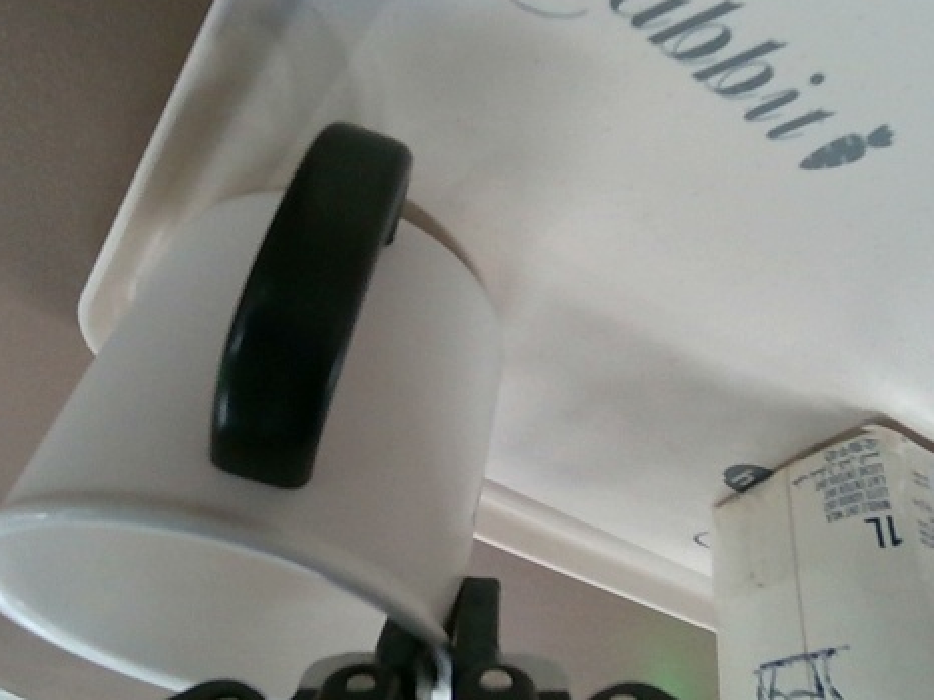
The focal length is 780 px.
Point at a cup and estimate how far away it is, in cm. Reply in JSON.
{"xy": [257, 436], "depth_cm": 11.3}
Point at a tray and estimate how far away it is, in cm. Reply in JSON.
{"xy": [692, 247], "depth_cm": 17.6}
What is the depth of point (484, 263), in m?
0.186
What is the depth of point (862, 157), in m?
0.153
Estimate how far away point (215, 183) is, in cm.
17.1
